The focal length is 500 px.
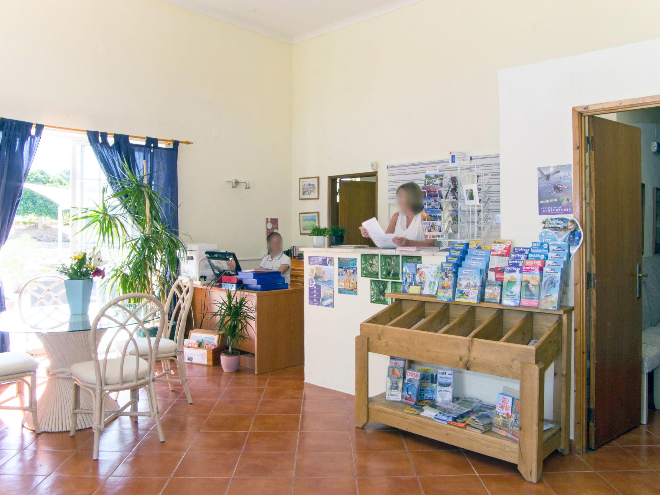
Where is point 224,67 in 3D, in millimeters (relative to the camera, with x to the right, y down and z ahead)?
(-1372, -2337, 6484)

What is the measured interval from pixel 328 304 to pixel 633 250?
234 centimetres

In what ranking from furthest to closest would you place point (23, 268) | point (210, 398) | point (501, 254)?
1. point (23, 268)
2. point (210, 398)
3. point (501, 254)

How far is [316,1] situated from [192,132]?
7.16ft

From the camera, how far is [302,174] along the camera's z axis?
7.20 metres

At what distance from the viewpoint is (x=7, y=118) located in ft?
15.5

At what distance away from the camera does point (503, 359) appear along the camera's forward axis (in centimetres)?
278

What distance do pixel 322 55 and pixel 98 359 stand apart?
5.26 meters

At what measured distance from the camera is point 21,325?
10.5ft

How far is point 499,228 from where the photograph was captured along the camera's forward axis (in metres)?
5.13

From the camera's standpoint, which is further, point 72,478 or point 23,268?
point 23,268

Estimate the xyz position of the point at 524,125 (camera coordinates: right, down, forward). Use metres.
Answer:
(1.28, -0.80, 3.30)

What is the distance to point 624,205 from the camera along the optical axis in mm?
3400

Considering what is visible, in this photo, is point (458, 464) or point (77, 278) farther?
point (77, 278)

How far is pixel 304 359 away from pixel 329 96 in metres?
3.76

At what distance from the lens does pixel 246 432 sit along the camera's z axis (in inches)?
135

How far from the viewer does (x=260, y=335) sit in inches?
194

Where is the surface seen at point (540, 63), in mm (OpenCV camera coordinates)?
(1340, -1175, 3188)

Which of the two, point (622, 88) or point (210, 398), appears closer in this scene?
point (622, 88)

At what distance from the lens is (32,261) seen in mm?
5207

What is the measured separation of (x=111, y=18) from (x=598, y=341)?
560cm

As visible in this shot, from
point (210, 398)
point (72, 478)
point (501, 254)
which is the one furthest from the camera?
point (210, 398)

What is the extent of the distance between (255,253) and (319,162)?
1.55 m
